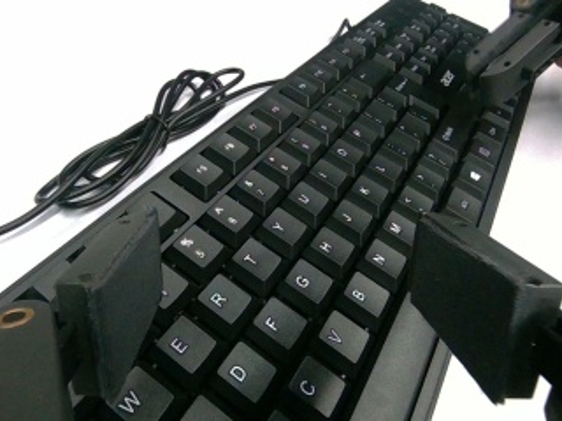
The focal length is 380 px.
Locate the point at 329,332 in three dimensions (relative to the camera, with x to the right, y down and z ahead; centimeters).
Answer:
(1.6, 4.0, 12.6)

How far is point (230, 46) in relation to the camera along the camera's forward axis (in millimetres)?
262

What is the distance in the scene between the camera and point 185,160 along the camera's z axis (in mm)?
160

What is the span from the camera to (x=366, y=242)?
0.158 m

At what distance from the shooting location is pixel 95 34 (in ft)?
0.789

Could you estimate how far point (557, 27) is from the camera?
0.192 meters

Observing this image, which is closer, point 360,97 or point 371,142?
point 371,142

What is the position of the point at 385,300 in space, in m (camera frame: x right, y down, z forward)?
(0.037, 0.032, 0.139)

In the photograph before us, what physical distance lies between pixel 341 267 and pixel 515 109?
18.8 cm

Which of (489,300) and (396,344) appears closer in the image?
(489,300)

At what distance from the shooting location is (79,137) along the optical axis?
0.180m

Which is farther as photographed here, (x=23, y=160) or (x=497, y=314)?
(x=23, y=160)

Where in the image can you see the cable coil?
(136, 146)

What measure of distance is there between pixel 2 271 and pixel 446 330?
0.479ft

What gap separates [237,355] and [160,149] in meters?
0.114

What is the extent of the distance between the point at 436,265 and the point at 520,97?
23.9 cm

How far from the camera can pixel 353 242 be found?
0.155 m

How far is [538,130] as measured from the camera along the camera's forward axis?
273mm
